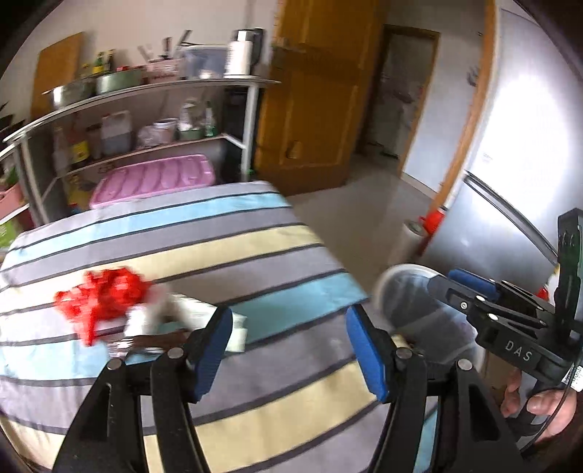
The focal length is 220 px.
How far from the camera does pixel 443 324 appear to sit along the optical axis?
0.356 metres

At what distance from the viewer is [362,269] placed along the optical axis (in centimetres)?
104.9

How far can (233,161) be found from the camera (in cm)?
116.4

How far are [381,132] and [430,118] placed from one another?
45.92 inches

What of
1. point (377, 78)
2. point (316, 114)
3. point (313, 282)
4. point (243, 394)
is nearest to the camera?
point (243, 394)

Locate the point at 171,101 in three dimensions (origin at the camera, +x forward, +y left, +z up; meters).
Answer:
(0.901, 0.634, 0.810)

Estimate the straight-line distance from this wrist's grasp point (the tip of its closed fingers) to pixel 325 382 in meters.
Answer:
0.095

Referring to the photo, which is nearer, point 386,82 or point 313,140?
point 313,140

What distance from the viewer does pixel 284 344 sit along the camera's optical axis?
0.632ft

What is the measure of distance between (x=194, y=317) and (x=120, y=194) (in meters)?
0.780

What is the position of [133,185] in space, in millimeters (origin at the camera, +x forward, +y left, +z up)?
(712, 619, 261)

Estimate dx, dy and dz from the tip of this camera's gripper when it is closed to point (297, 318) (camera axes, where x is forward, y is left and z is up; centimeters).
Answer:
(8.5, -1.0, -3.3)

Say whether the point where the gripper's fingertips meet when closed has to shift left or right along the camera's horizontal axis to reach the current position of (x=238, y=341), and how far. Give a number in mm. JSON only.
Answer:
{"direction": "left", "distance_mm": 41}

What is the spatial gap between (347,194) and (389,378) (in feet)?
5.581

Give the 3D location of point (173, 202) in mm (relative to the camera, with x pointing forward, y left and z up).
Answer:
(331, 190, 78)

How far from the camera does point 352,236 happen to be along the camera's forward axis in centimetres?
124.2

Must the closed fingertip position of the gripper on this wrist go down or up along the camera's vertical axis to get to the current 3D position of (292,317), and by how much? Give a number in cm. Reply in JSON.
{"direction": "down", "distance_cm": 3.2}

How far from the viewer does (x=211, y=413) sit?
0.440 feet

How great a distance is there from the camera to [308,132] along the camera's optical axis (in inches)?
47.23

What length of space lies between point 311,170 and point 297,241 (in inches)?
48.12

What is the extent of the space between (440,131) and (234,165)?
2119 millimetres

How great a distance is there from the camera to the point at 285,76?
34.35 inches

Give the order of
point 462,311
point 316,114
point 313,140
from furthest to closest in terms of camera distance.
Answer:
1. point 313,140
2. point 316,114
3. point 462,311

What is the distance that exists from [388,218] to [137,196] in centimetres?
150.4

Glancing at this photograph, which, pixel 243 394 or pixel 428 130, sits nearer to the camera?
pixel 243 394

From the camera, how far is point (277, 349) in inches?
7.42

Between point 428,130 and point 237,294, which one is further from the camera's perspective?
point 428,130
